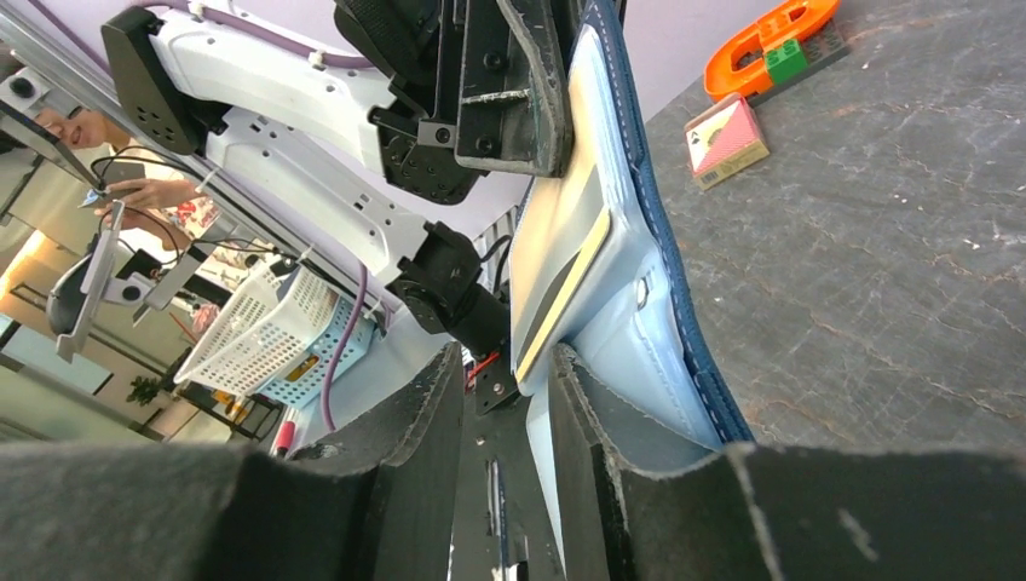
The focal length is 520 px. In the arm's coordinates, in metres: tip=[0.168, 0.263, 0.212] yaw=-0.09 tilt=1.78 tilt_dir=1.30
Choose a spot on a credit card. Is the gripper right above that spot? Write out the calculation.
Credit card: pixel (565, 294)
Going straight down, the gripper lands: below the picture
Offset right in the picture ≈ 0.023 m
Offset up in the picture ≈ 0.005 m
Picture right, in the arm's axes = (cos(yaw), sin(yaw)) = (cos(-0.09), sin(-0.09)) = (0.996, -0.090)
Picture up, in the arm's axes = (-sin(yaw), cos(yaw)) = (0.090, 0.996)
Move = offset right × picture right + offset up × picture up = 0.023 × (0.996, -0.090) + 0.005 × (0.090, 0.996) = (0.023, 0.003) m
Goal = tip + move = (0.168, 0.263) + (0.023, 0.003) = (0.191, 0.266) m
Distance to move = √(0.023² + 0.003²) = 0.023 m
Lined up (within 0.02 m)? 0.023 ≥ 0.02, so no
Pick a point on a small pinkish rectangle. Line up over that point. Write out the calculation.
Small pinkish rectangle: pixel (725, 139)
Going straight down, the gripper lands: below the picture
Offset right in the picture ≈ 0.112 m
Offset up in the picture ≈ 0.373 m
Picture right, in the arm's axes = (cos(yaw), sin(yaw)) = (cos(-0.09), sin(-0.09)) = (0.996, -0.090)
Picture up, in the arm's axes = (-sin(yaw), cos(yaw)) = (0.090, 0.996)
Move = offset right × picture right + offset up × picture up = 0.112 × (0.996, -0.090) + 0.373 × (0.090, 0.996) = (0.145, 0.361) m
Goal = tip + move = (0.168, 0.263) + (0.145, 0.361) = (0.313, 0.624) m
Distance to move = √(0.145² + 0.361²) = 0.389 m
Lined up to begin with (within 0.02 m)? 0.389 ≥ 0.02, so no
